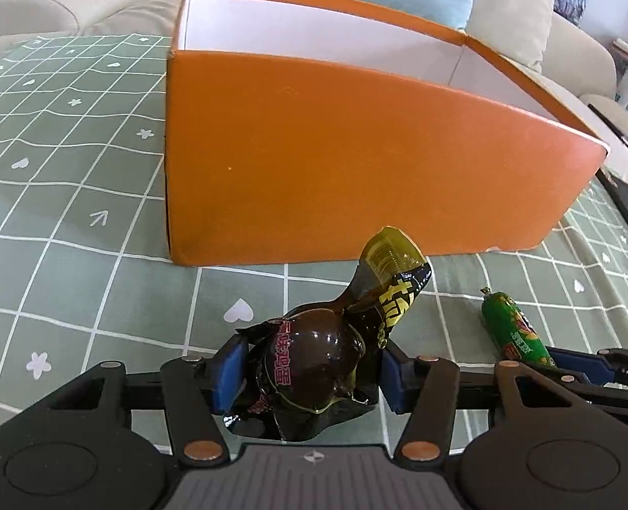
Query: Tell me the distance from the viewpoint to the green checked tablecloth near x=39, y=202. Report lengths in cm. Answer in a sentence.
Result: Looking through the camera, the green checked tablecloth near x=39, y=202 is about 21.3 centimetres away.
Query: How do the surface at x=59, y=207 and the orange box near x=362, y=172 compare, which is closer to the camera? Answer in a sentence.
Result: The nearer to the camera, of the surface at x=59, y=207 and the orange box near x=362, y=172, is the orange box near x=362, y=172.
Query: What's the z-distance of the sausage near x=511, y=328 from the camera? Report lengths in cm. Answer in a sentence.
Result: In this image, the depth of the sausage near x=511, y=328 is roughly 19.5 centimetres.
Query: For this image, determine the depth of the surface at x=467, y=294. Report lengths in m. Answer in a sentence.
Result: The surface at x=467, y=294 appears at a camera distance of 0.253 metres.
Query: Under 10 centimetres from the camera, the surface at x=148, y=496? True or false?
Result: True
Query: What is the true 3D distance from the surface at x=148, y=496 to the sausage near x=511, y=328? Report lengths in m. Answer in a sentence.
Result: The surface at x=148, y=496 and the sausage near x=511, y=328 are 0.208 metres apart.
